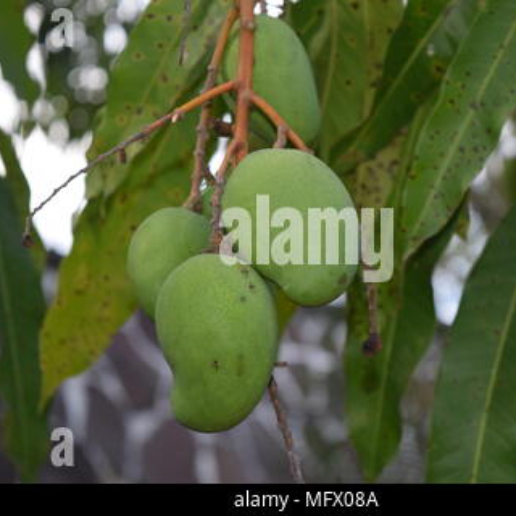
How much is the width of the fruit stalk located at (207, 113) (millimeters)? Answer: approx. 5 mm
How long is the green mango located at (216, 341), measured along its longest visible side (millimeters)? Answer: approx. 80 mm
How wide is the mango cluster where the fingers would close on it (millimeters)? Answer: approx. 99 mm
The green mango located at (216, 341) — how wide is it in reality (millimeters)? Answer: approx. 53 mm
